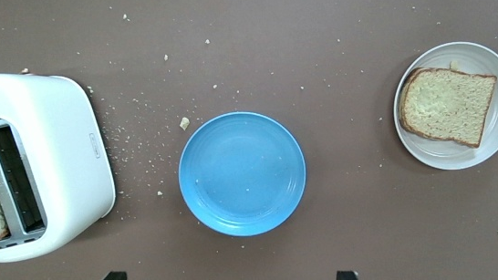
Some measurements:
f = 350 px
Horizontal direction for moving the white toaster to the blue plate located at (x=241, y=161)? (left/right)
right
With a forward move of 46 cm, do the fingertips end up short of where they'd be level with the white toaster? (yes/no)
no
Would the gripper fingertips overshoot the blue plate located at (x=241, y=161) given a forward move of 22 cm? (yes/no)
no
